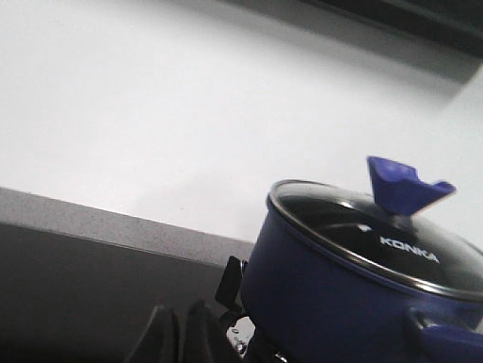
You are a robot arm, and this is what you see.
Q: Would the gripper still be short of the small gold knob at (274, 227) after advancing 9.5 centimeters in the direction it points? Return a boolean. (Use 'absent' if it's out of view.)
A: absent
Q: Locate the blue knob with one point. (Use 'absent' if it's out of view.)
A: (404, 184)
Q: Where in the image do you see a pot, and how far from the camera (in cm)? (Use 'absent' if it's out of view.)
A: (344, 311), 28.4 centimeters
